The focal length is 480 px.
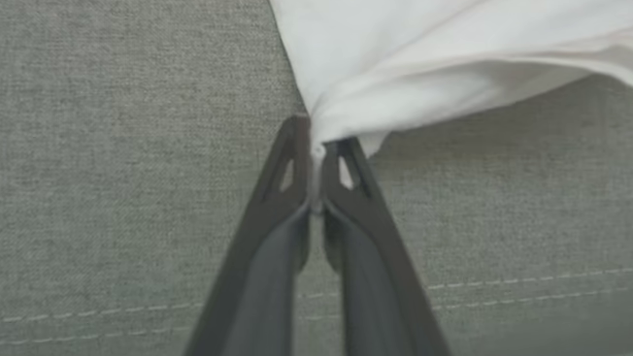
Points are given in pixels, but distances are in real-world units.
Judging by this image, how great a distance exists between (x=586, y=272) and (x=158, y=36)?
159 mm

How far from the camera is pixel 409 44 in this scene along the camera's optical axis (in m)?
0.14

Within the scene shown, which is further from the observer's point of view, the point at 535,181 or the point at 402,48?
the point at 535,181

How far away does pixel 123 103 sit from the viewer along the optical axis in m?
0.14

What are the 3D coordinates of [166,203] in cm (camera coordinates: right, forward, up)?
(-4.4, 14.1, -0.7)

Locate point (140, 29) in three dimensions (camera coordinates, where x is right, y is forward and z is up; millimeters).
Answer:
(-56, 142, 47)

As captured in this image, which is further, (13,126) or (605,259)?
(605,259)

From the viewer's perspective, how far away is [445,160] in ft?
0.51

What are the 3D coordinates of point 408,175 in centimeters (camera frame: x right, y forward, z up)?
(2.9, 15.4, 0.1)

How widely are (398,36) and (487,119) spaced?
0.04 metres

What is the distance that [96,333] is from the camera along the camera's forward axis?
137 mm

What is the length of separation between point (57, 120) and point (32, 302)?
0.168 ft

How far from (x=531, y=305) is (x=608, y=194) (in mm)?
46

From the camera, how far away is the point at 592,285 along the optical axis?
0.541ft

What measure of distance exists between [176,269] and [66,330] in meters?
0.03

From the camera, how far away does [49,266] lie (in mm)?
135

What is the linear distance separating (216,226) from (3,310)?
0.06 metres

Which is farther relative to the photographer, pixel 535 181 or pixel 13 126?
pixel 535 181

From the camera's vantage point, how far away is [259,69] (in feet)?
0.48

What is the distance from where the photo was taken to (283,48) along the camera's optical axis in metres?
0.15

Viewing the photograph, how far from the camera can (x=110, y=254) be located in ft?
0.45
